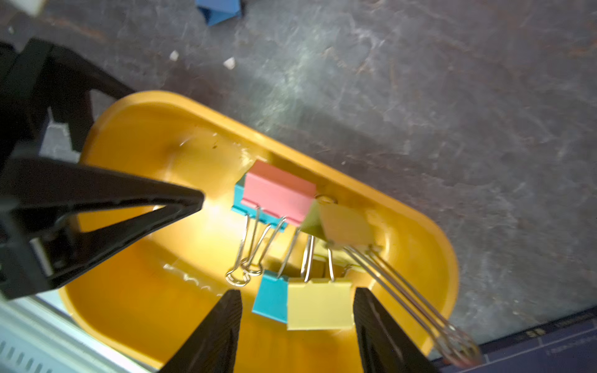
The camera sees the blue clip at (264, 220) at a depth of 189 millimetres.
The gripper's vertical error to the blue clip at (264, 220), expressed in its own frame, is 24 millimetres down.
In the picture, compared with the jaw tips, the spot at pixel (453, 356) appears lower.
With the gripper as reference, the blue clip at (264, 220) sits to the left.
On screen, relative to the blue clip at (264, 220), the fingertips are lower.
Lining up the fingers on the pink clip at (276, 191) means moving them 14 millimetres to the left and 16 millimetres up.
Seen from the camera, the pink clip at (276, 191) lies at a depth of 152 millimetres.
